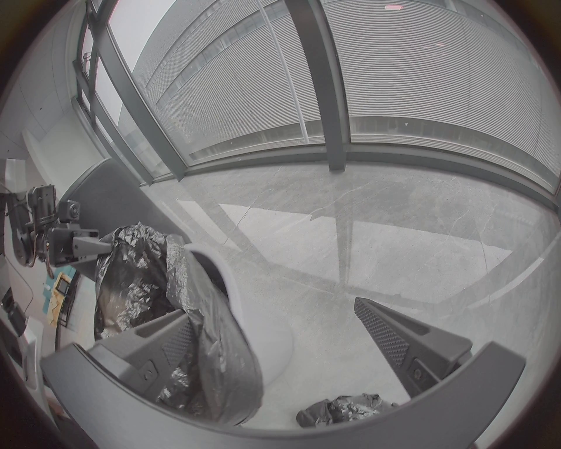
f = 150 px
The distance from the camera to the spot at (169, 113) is 83.6 cm.
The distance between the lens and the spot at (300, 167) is 67.1 cm.
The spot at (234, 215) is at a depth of 61.7 cm.
